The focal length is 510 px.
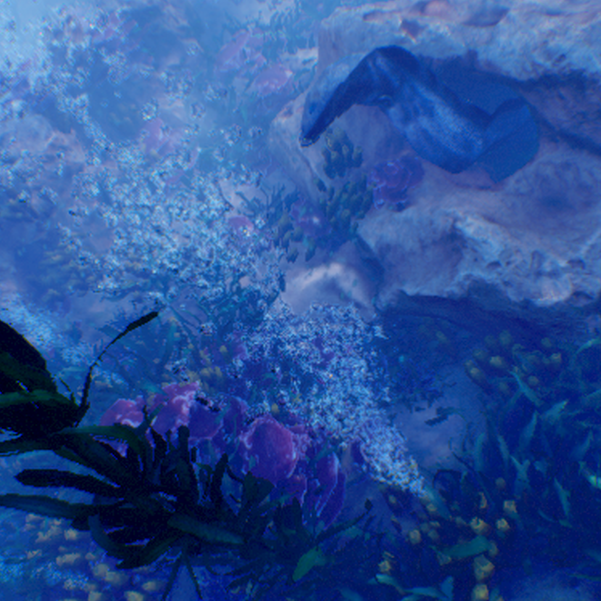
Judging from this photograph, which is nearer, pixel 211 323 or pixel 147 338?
pixel 147 338

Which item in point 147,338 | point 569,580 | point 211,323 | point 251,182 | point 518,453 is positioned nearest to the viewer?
point 569,580

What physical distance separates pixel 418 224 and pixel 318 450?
347cm

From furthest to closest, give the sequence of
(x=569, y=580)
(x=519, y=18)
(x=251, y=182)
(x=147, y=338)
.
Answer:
(x=251, y=182) → (x=147, y=338) → (x=519, y=18) → (x=569, y=580)

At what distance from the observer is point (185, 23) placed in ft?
37.4

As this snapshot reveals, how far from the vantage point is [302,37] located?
40.3ft

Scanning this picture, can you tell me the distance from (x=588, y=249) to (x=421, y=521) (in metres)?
3.76

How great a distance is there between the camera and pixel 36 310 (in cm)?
942

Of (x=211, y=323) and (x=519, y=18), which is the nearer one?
(x=519, y=18)

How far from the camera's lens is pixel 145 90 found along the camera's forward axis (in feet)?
35.8

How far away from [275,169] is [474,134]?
14.7 ft

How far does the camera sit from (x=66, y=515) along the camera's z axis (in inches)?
102

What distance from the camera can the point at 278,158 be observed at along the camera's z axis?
395 inches

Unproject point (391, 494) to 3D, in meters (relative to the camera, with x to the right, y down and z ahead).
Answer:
(1.15, 2.49, 6.43)

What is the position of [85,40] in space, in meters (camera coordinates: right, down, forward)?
(-4.09, -4.88, 10.07)

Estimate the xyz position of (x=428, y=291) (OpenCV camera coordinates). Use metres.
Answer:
(1.73, -0.09, 7.08)

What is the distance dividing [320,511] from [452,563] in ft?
5.32

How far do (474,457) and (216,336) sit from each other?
4571 mm

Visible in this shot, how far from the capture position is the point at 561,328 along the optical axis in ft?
21.0

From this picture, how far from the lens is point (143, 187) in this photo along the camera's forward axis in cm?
1034

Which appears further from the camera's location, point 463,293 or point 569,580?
point 463,293

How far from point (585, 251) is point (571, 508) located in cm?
297

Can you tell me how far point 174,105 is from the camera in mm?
11083
